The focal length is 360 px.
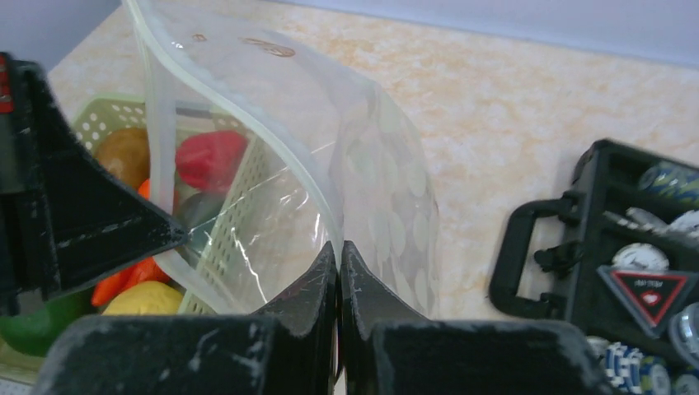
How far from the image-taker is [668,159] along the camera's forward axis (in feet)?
1.23

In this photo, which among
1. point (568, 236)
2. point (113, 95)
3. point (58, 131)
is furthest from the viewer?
point (113, 95)

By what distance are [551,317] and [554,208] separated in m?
0.12

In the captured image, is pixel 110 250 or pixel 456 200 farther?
pixel 456 200

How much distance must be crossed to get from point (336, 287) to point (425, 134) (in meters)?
0.40

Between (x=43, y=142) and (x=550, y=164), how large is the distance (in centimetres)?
48.7

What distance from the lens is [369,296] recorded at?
0.09 meters

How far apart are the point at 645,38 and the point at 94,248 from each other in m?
0.75

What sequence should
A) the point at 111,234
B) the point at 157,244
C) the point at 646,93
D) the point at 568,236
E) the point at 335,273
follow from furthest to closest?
the point at 646,93 → the point at 568,236 → the point at 157,244 → the point at 111,234 → the point at 335,273

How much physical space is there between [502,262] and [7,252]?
14.67 inches

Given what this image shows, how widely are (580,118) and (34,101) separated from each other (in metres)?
0.57

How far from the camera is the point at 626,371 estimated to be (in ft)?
0.92

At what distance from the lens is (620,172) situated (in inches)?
15.65

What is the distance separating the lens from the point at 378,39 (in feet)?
1.91

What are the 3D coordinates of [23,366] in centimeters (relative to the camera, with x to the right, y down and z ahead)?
(-28.1, 14.4, 30.5)

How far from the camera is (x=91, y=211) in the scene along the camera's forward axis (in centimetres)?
17.0

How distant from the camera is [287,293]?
91mm

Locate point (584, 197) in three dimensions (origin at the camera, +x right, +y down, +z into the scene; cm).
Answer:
(24.3, -0.3, 36.5)

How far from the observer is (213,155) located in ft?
0.91

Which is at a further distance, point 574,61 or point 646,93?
point 574,61

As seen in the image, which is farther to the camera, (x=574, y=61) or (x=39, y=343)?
(x=574, y=61)

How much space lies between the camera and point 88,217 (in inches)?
6.69

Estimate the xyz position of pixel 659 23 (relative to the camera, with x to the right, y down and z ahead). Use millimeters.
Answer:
(462, -264, 527)
